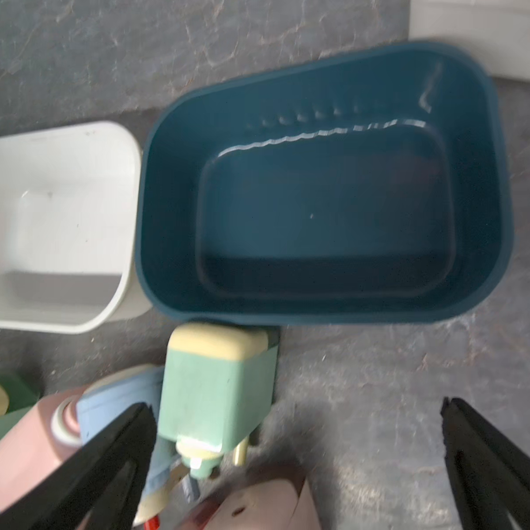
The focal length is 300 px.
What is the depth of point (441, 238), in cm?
22.2
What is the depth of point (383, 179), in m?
0.241
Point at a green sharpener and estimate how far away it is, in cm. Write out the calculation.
Pixel: (216, 389)
Endpoints: (206, 479), (225, 326)
Apparent size = √((225 - 206)² + (479 - 326)²) = 154 px
Actual size ≈ 9.1 cm
Depth = focal length · actual size / apparent size = 300 · 9.1 / 154 = 17.7 cm
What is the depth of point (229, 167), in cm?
28.2
